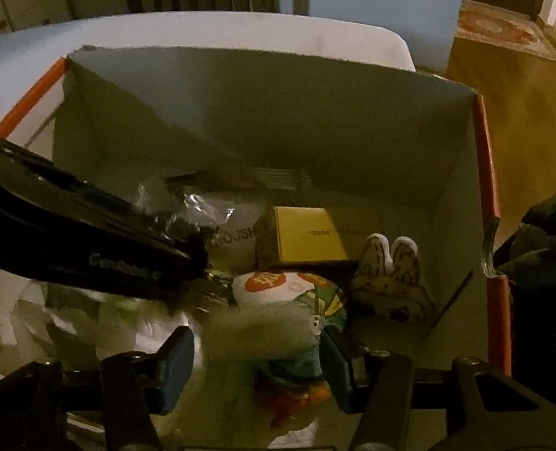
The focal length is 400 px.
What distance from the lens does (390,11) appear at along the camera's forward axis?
1073 millimetres

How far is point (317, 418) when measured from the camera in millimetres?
195

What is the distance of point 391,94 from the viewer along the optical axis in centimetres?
21.8

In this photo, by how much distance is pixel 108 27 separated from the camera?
19.38 inches

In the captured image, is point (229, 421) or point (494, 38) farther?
point (494, 38)

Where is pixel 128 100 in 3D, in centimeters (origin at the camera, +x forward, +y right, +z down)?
(26.5, -10.5, -9.0)

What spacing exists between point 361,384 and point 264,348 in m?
0.098

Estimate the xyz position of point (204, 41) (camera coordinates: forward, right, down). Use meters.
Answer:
(0.442, -0.086, -0.220)

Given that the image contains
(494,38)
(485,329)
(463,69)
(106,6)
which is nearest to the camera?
(485,329)

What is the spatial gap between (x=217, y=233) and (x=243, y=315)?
0.061 meters

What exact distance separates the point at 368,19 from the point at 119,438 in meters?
1.282

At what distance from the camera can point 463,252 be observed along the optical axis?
18.0cm

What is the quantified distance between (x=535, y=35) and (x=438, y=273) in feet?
9.025

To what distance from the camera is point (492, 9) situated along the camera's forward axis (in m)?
2.194

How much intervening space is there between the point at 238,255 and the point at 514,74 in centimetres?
215.6

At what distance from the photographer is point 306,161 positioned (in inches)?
10.80

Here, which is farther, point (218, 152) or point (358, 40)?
point (358, 40)

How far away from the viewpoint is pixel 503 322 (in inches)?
4.84

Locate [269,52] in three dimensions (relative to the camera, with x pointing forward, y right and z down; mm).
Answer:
(219, -4, -101)

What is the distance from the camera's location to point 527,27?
6.905 ft

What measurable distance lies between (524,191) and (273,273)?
4.749 ft

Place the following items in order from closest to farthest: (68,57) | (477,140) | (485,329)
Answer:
(485,329), (477,140), (68,57)

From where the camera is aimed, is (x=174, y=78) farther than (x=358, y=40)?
No
